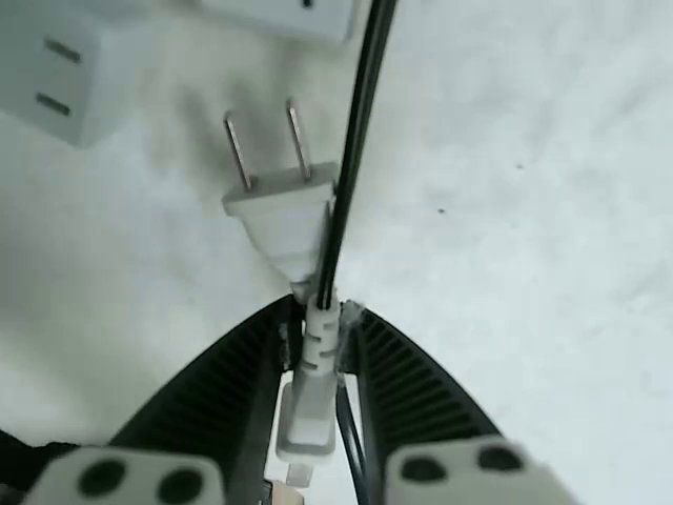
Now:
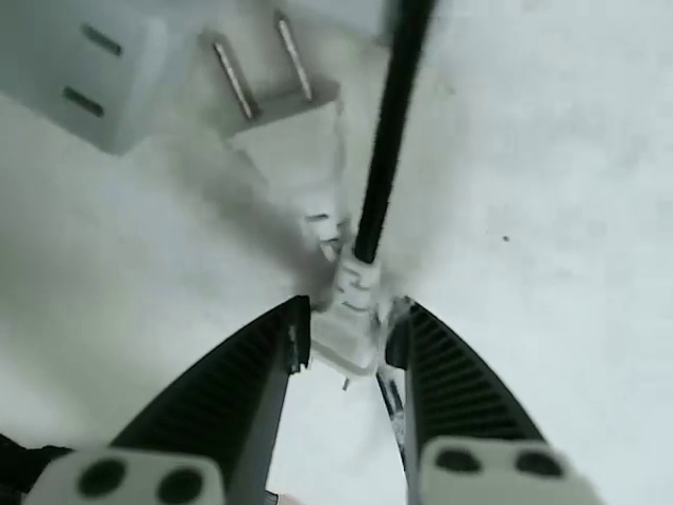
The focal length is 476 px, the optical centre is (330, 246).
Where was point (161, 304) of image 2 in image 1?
[149, 294]
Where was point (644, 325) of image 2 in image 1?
[596, 292]
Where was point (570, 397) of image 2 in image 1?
[537, 367]
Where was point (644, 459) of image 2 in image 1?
[617, 428]
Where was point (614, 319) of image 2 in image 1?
[568, 287]
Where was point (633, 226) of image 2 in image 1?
[573, 196]
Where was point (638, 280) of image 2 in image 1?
[585, 248]
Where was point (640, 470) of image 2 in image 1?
[616, 440]
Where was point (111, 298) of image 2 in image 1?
[103, 290]
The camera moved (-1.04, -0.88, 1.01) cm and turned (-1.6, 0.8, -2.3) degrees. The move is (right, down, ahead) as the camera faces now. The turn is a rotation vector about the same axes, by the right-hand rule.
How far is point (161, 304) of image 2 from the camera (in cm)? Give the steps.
In image 1: (149, 294)
Lens distortion: small
With the camera's turn undone = (149, 294) rotated by (1.6, -0.8, 2.3) degrees = (140, 273)
Disparity in y = 273 - 304 = -31 px
Pixels from centre = 273 - 246 = 27 px
Depth = (focal length * move down - pixels from centre * move ahead) / disparity = (476 * (-0.88) - 27 * 1.01) / (-31) = (-418.88 - 27.27) / (-31) = -446.15 / (-31) = 14.4 cm
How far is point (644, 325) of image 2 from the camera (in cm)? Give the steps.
In image 1: (596, 292)
Lens distortion: small
With the camera's turn undone = (596, 292) rotated by (1.6, -0.8, 2.3) degrees = (585, 289)
Disparity in x = 585 - 644 = -59 px
Pixels from centre = 585 - 330 = 255 px
Depth = (focal length * move right - pixels from centre * move ahead) / disparity = (476 * (-1.04) - 255 * 1.01) / (-59) = (-495.04 - 257.55) / (-59) = -752.59 / (-59) = 12.8 cm
